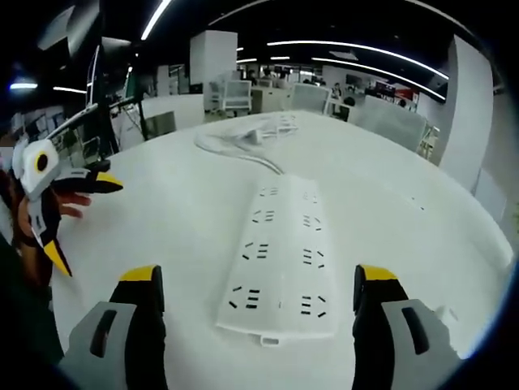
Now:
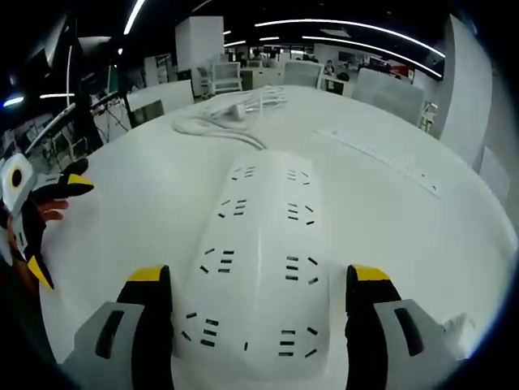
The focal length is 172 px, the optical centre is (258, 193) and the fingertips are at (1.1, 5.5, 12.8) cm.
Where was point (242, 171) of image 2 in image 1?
[268, 190]
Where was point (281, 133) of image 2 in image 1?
[295, 160]
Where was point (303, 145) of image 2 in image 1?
[314, 172]
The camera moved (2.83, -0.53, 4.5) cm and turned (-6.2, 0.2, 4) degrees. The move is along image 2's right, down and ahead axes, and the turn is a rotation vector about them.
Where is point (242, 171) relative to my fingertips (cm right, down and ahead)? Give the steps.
In image 1: (268, 190)
Lens distortion: small
Corrected for the turn = (268, 190) rotated by (6.2, -0.2, -4) degrees = (267, 171)
Shift in x = 267 − 242 = 25 px
Pixels from centre = 267 − 258 = 9 px
Depth = (focal length × move right − pixels from centre × move ahead) ÷ shift = (172 × 2.83 − 9 × 4.5) ÷ 25 = (486.76 − 40.5) ÷ 25 = 446.26 ÷ 25 = 17.9 cm
Right of the camera = (x − centre x) × depth ÷ focal length = (242 − 258) × 17.9 ÷ 172 = -1.7 cm
Down from the camera = (y − centre y) × depth ÷ focal length = (171 − 193) × 17.9 ÷ 172 = -2.3 cm
From the fingertips = (right, down, depth) − fingertips = (-1.7, -2.3, 17.9) − (1.1, 5.5, 12.8) = (-2.8, -7.8, 5.1) cm
Between the fingers? no
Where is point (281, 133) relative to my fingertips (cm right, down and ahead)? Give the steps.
In image 1: (295, 160)
Lens distortion: small
Corrected for the turn = (295, 160) rotated by (6.2, -0.2, -4) degrees = (292, 138)
Shift in x = 292 − 281 = 11 px
Pixels from centre = 292 − 258 = 34 px
Depth = (focal length × move right − pixels from centre × move ahead) ÷ shift = (172 × 2.83 − 34 × 4.5) ÷ 11 = (486.76 − 153) ÷ 11 = 333.76 ÷ 11 = 30.3 cm
Right of the camera ≈ 4.3 cm
Down from the camera ≈ -11.1 cm
From the fingertips = (right, down, depth) − fingertips = (4.3, -11.1, 30.3) − (1.1, 5.5, 12.8) = (3.2, -16.6, 17.5) cm
Between the fingers? no
